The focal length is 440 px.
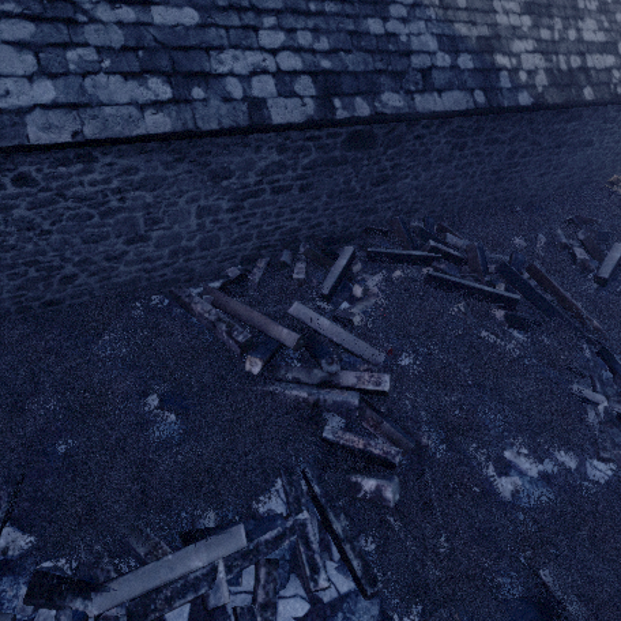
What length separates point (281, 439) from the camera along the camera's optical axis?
16.5ft

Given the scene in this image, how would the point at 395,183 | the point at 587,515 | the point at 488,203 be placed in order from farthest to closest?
the point at 488,203
the point at 395,183
the point at 587,515

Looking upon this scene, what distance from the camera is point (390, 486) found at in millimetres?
4942

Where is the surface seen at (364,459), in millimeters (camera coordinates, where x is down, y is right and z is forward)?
(1698, 606, 5365)

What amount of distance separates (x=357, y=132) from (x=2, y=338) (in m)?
5.48

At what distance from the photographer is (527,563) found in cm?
496

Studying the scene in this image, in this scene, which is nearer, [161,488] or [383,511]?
[161,488]

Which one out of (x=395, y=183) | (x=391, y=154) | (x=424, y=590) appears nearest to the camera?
(x=424, y=590)

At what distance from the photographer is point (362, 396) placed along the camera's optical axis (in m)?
5.91

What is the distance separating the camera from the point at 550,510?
5.63m

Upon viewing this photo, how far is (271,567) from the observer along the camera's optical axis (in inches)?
179

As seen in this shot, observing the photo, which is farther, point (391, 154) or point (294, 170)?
point (391, 154)

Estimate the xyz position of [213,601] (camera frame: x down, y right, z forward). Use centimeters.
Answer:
(262, -91, 426)

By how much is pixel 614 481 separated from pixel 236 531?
470 cm

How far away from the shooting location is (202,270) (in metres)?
6.67

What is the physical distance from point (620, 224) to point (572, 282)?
12.2 ft

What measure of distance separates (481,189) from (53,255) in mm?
8149

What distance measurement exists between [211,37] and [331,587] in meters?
6.06

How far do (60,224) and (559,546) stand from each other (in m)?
6.81

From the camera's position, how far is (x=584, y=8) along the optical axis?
855cm

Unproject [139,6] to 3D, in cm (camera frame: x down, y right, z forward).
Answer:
(-335, -188, 433)

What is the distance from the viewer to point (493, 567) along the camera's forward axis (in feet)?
15.6

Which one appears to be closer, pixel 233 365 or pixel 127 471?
pixel 127 471
